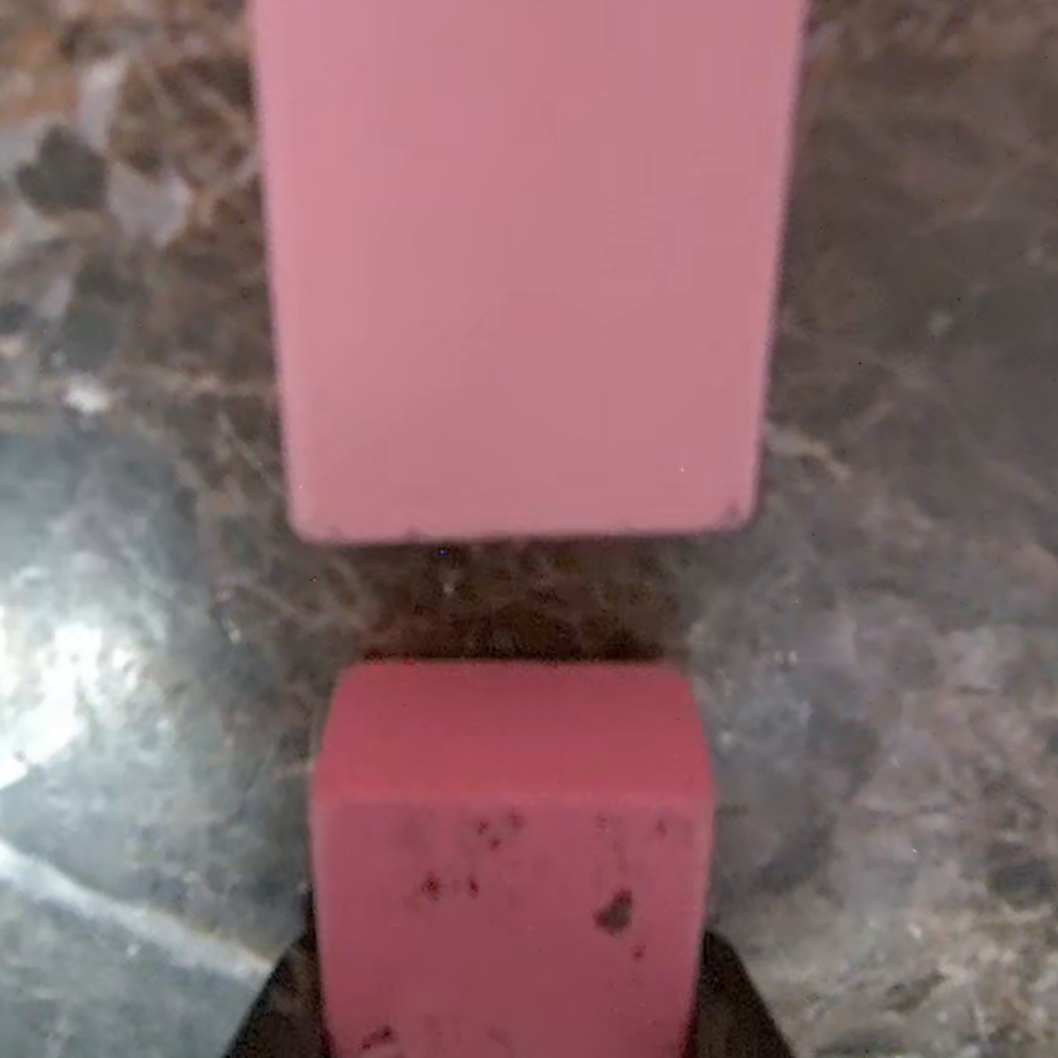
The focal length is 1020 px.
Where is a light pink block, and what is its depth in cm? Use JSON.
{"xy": [510, 848], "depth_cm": 7.3}
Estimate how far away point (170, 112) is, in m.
0.068
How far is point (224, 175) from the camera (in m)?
0.070
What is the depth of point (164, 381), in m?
0.075
